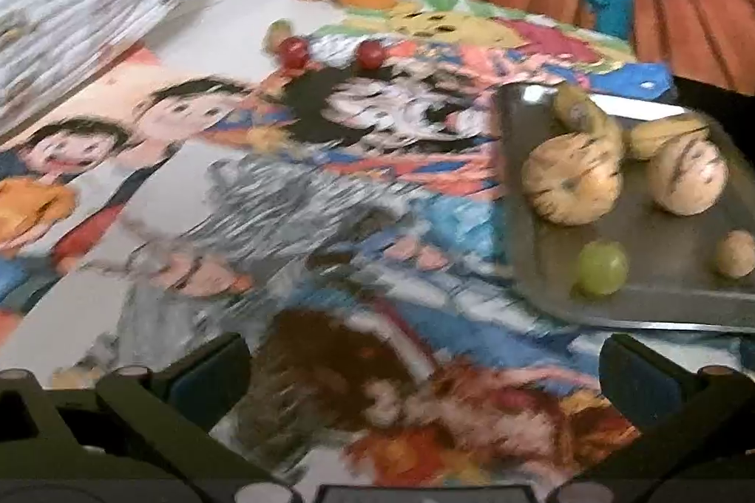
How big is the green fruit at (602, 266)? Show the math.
Real size ≈ 2.8 cm
Opposite edges: (600, 299), (604, 241)
Size in the image = sqrt((604 - 600)^2 + (299 - 241)^2) = 58 px
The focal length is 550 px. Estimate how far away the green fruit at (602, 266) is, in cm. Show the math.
Distance from the camera = focal length * real size / size in the image = 550 * 2.8 / 58 = 26.6 cm
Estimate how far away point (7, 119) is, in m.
0.276
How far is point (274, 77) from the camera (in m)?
0.446
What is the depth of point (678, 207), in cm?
31.3
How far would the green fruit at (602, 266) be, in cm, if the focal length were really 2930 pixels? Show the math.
Distance from the camera = focal length * real size / size in the image = 2930 * 2.8 / 58 = 141.4 cm
